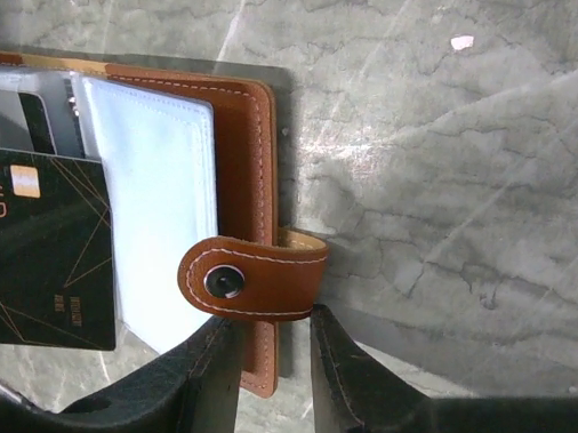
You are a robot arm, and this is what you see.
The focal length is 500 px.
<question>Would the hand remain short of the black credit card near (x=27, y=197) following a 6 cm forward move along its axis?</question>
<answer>no</answer>
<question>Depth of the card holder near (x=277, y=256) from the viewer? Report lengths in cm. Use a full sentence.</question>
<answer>In camera coordinates, the card holder near (x=277, y=256) has a depth of 12.9 cm.</answer>
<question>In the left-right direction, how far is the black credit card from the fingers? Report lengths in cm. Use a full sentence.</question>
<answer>Measured left/right from the fingertips, the black credit card sits 8.6 cm left.</answer>
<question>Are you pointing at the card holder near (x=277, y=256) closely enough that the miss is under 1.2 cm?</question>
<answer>no</answer>
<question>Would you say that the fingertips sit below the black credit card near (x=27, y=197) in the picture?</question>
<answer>Yes.</answer>
